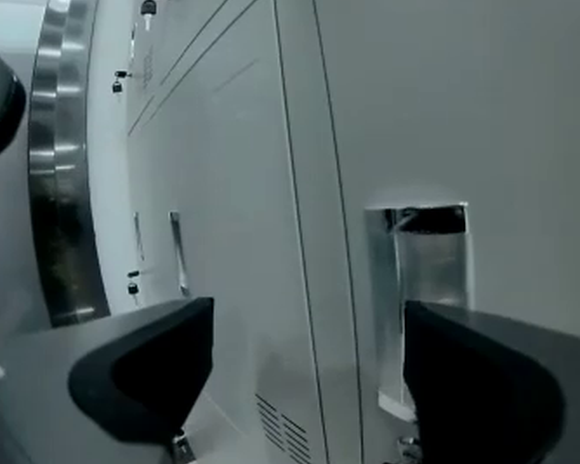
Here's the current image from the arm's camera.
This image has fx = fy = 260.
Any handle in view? Yes
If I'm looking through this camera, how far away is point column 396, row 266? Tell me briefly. 0.105 meters or so.
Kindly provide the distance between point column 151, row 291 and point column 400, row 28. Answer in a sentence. That's roughly 0.566 meters.
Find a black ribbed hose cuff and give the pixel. This image doesn't seem to have a black ribbed hose cuff in it.
